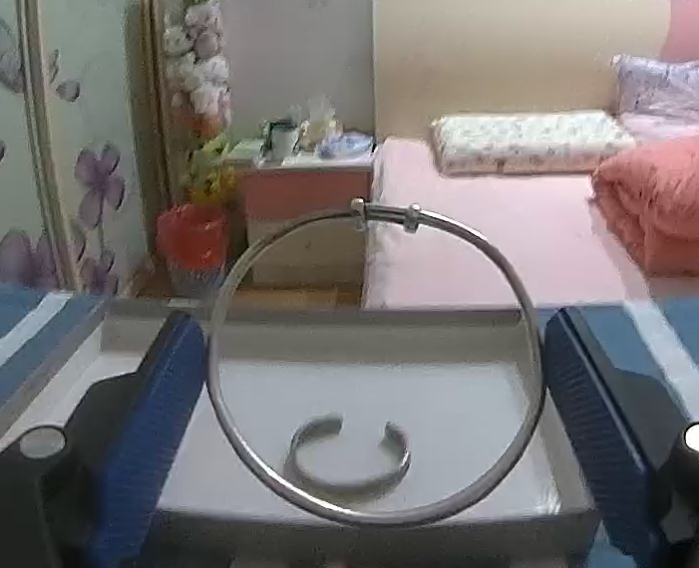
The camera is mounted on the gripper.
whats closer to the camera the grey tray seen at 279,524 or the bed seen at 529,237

The grey tray

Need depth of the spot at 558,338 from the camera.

Around 11.7 centimetres

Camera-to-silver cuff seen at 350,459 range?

Around 34.3 centimetres

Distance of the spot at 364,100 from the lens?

Around 225.6 centimetres

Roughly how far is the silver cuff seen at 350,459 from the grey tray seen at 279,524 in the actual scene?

Around 9.1 centimetres

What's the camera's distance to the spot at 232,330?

Around 45.0 centimetres

